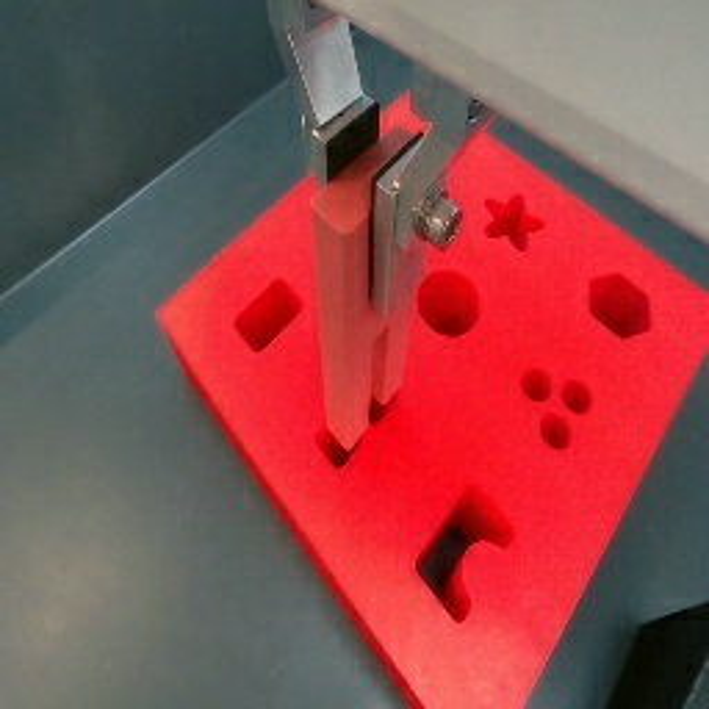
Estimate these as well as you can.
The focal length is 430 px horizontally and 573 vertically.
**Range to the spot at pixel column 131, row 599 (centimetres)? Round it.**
23 centimetres

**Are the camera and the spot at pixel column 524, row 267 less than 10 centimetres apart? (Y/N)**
N

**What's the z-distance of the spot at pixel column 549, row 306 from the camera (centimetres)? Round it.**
24 centimetres

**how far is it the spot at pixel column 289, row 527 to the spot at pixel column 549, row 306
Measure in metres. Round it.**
0.17 metres

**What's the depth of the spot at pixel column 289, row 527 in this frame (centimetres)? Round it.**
24 centimetres

